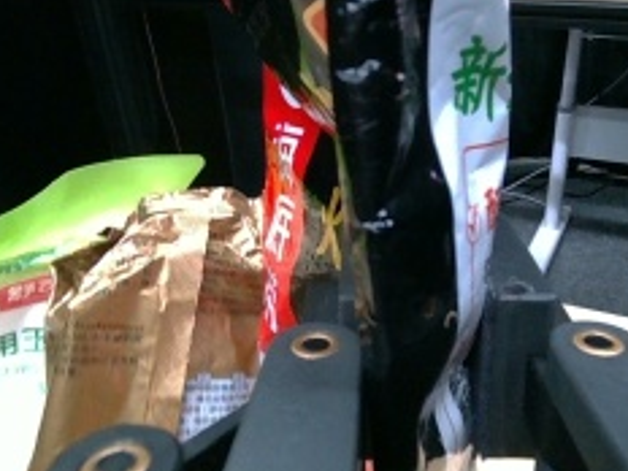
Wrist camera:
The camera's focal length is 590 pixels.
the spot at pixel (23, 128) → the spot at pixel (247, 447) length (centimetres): 153
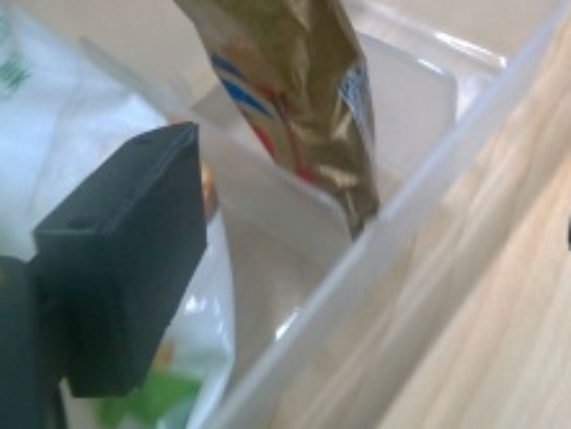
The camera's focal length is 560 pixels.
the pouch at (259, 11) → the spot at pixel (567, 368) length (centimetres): 15
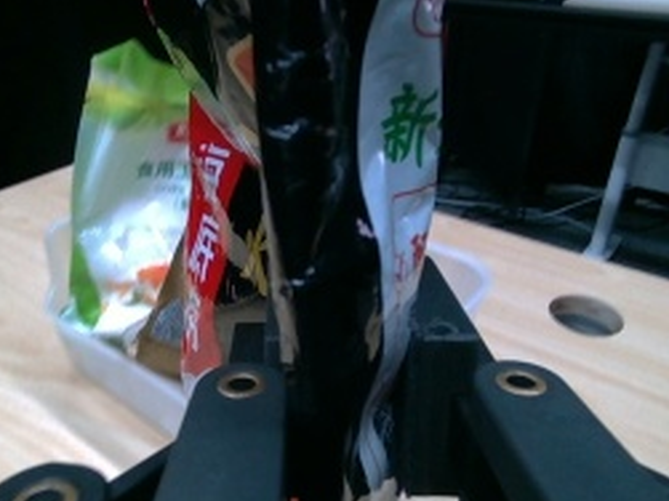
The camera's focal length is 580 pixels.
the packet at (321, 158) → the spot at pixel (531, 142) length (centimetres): 181
